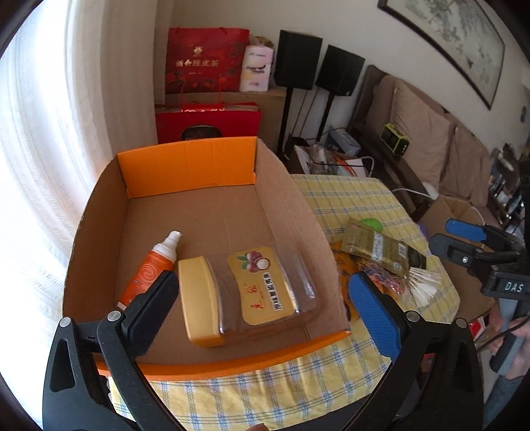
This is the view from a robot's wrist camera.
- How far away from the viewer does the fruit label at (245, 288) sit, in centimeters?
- 17.6 cm, roughly.
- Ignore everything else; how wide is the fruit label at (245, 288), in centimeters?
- Best guess: 4.5 cm.
